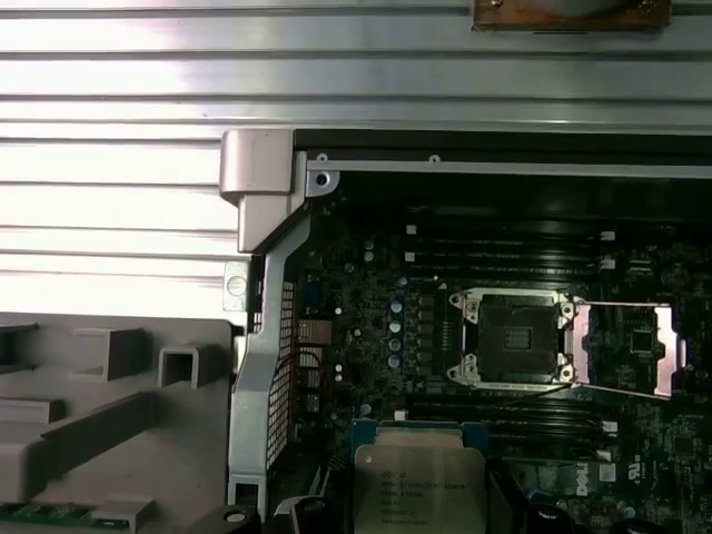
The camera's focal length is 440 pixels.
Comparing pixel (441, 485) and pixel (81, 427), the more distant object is pixel (81, 427).
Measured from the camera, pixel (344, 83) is 37.1 centimeters away.
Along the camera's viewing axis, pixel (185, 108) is 38.0 centimeters out.
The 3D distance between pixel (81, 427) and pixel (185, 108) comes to 26.4 centimeters.
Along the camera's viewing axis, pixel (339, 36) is 37.6 centimeters out.
